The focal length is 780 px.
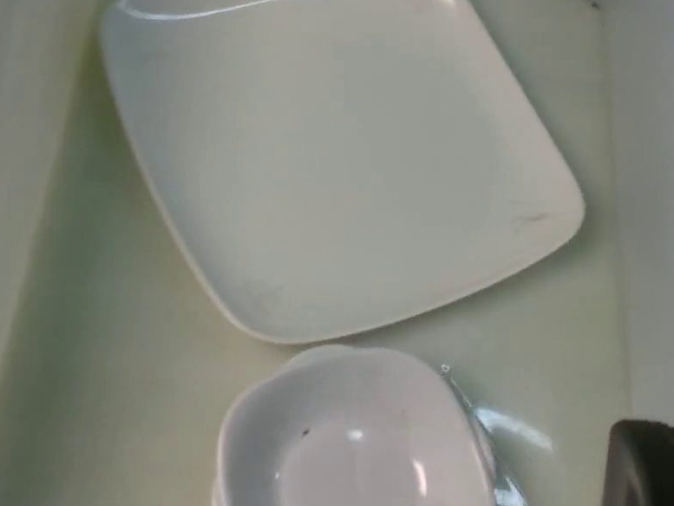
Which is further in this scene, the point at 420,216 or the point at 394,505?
the point at 420,216

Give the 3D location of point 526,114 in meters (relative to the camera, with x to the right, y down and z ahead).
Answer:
(0.119, -0.087, 0.489)

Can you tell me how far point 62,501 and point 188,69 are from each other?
0.791 ft

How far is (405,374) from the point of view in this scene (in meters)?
0.377

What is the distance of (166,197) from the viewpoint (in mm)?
432

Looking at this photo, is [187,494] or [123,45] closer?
[187,494]

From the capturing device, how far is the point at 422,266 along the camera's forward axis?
0.443 meters

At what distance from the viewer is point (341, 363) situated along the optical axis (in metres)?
0.371

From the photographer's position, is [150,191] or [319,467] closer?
[319,467]

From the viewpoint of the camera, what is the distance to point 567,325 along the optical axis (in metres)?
0.456

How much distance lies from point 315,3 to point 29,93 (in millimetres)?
187

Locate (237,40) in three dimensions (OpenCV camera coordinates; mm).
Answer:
(-59, -126, 471)

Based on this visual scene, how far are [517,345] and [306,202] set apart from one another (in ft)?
0.478

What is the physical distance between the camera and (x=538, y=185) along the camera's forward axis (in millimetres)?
471

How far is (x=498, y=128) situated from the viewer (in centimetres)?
48.7

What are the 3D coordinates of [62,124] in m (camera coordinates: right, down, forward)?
(-0.150, -0.070, 0.441)

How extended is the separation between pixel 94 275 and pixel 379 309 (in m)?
0.150

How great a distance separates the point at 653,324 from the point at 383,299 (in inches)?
6.02

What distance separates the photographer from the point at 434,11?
0.509 metres

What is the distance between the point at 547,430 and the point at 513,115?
0.194 metres

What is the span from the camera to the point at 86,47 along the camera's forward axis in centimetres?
46.7
